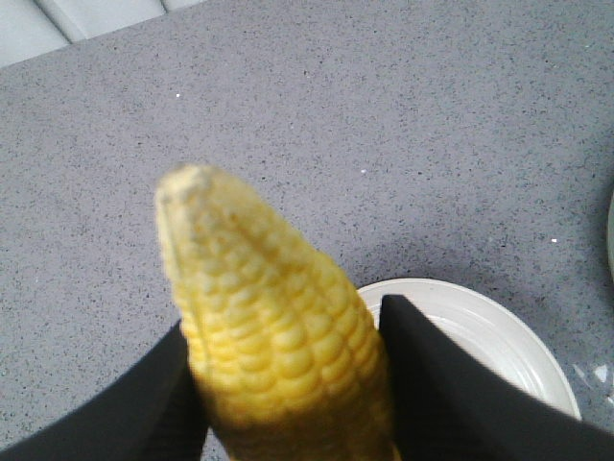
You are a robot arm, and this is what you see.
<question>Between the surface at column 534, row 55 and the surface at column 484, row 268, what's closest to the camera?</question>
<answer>The surface at column 484, row 268</answer>
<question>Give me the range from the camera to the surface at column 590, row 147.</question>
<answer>0.398 meters</answer>
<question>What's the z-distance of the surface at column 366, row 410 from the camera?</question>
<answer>0.082 meters</answer>
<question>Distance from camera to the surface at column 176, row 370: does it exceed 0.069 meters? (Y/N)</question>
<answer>Y</answer>
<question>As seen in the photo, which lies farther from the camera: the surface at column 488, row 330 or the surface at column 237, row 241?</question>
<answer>The surface at column 488, row 330</answer>
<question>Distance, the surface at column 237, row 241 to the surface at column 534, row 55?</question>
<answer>0.452 meters</answer>
